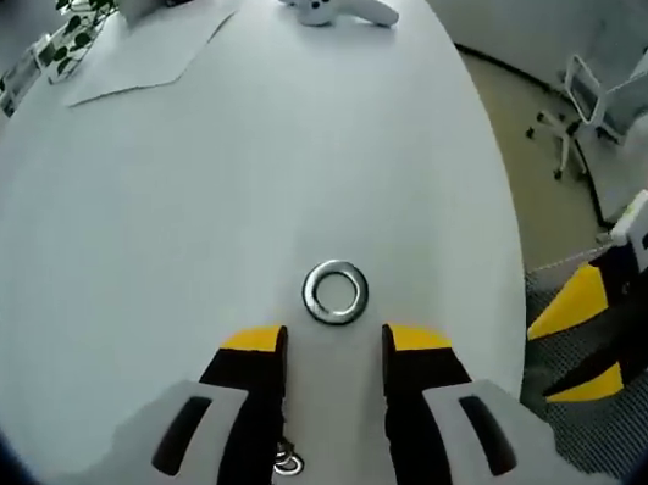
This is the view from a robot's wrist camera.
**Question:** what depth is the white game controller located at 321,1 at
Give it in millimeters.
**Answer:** That's 234 millimeters.

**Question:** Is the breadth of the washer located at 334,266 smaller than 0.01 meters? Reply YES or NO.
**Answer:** NO.

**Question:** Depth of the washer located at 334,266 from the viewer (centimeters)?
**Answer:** Estimated at 14.3 centimeters.

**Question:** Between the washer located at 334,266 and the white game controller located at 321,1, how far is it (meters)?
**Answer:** Just about 0.299 meters.

